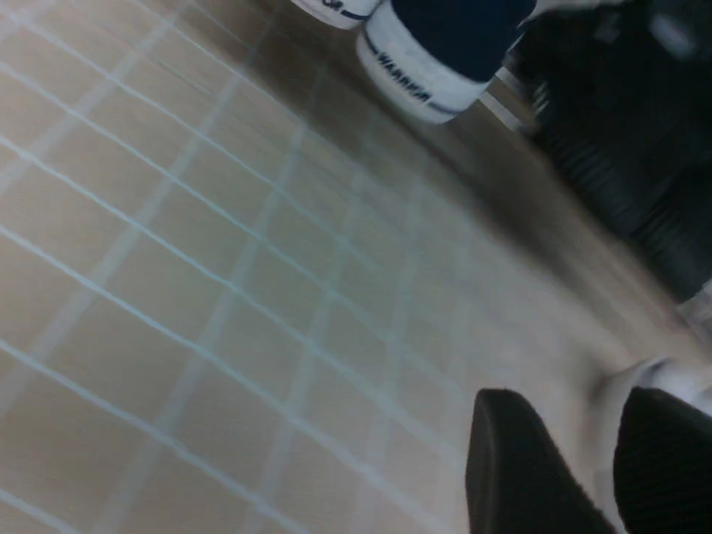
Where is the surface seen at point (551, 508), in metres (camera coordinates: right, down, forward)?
(0.024, 0.030, 0.085)

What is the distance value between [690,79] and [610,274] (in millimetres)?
283

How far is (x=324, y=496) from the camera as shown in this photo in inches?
9.84

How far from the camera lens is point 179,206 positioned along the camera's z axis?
11.05 inches

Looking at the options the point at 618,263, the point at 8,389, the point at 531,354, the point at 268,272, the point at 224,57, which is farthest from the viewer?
the point at 618,263

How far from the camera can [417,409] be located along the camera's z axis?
0.323m

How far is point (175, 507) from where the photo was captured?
20.1 cm

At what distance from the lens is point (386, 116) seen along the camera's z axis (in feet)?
1.601

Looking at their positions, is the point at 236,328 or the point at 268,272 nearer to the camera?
the point at 236,328

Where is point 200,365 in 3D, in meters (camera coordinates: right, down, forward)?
(-0.056, 0.036, 0.240)

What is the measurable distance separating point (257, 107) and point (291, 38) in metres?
0.106

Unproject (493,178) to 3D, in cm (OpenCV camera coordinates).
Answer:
(11.5, -7.4, 57.2)

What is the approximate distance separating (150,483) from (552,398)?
300 mm

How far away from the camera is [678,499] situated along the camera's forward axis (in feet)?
0.330

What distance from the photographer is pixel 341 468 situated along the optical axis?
264mm

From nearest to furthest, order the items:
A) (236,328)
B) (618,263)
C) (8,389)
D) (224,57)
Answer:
(8,389) → (236,328) → (224,57) → (618,263)

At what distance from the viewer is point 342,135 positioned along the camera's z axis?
16.67 inches

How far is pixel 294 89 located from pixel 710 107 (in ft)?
0.786

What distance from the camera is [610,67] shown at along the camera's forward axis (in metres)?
0.417

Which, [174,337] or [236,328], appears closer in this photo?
[174,337]

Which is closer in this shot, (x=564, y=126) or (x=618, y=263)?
(x=564, y=126)

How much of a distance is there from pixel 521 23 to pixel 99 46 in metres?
0.197

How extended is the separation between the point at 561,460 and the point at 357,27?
284 millimetres
